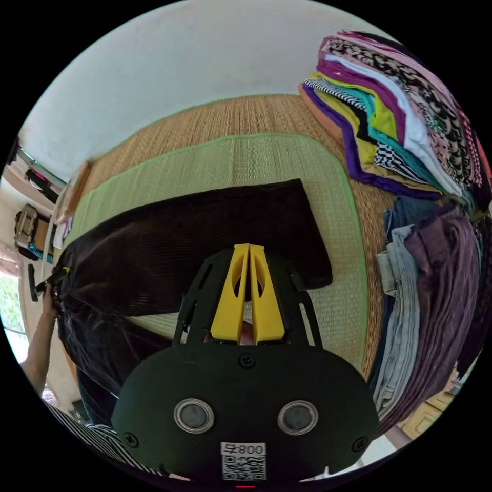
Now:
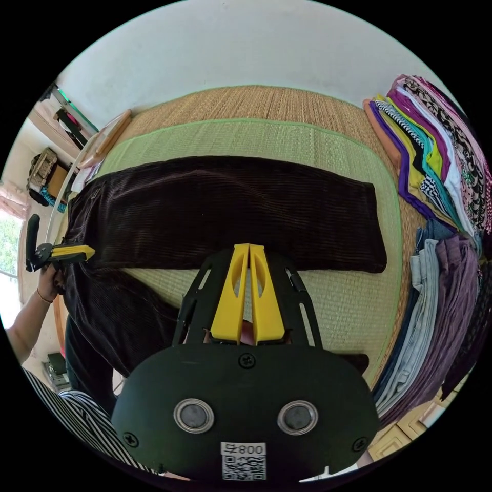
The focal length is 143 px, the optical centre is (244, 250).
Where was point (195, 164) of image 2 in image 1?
[131, 216]
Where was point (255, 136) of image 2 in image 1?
[178, 169]
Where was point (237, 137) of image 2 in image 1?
[163, 175]
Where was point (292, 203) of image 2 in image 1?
[208, 235]
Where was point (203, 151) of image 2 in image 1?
[138, 199]
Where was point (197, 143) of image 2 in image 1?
[134, 191]
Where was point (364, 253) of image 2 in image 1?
[301, 269]
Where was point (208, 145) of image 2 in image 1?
[141, 191]
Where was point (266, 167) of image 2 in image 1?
[183, 203]
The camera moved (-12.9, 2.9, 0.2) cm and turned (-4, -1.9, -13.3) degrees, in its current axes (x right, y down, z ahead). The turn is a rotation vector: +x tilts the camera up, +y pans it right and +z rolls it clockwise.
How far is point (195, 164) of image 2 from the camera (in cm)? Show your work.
Same point in image 1: (131, 216)
Lens distortion: too large to triangulate
Depth: about 28.0 cm
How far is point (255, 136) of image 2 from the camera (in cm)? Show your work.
Same point in image 1: (178, 169)
Lens distortion: too large to triangulate
Depth: about 28.9 cm
